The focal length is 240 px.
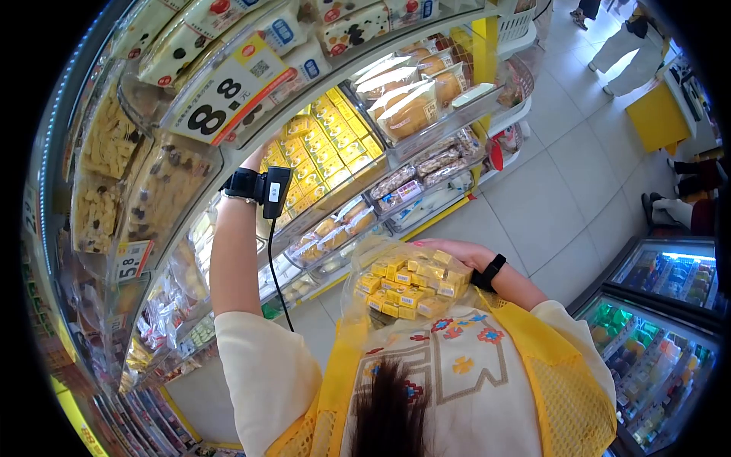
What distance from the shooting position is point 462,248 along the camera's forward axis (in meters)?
0.409

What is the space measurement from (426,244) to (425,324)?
0.528ft

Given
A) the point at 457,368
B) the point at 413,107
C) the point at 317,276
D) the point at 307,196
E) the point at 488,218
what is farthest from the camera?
the point at 488,218

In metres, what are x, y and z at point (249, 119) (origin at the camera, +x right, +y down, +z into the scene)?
(-0.113, -0.105, 0.163)

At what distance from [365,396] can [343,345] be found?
0.109 meters

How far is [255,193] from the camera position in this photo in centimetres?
26.7

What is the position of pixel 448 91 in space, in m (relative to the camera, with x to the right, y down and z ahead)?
(0.124, -0.260, 0.340)

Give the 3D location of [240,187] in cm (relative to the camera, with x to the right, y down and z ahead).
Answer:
(-16.8, -6.3, 24.5)

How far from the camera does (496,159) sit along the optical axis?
2.200 ft

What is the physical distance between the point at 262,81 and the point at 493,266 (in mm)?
414

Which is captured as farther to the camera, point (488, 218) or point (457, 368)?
point (488, 218)

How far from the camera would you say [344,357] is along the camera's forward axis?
266 millimetres

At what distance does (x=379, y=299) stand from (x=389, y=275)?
0.149ft

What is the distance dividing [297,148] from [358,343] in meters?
0.328

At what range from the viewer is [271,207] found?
28.1cm

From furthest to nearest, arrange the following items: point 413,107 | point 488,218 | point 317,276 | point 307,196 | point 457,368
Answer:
point 488,218 → point 317,276 → point 307,196 → point 413,107 → point 457,368

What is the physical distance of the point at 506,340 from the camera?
22.0cm

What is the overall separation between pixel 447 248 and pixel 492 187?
106.3 centimetres

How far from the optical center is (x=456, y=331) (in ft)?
0.864

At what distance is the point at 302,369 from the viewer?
25.5 centimetres

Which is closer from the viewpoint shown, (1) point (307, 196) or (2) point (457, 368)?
(2) point (457, 368)

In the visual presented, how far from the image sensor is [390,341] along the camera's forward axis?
11.11 inches
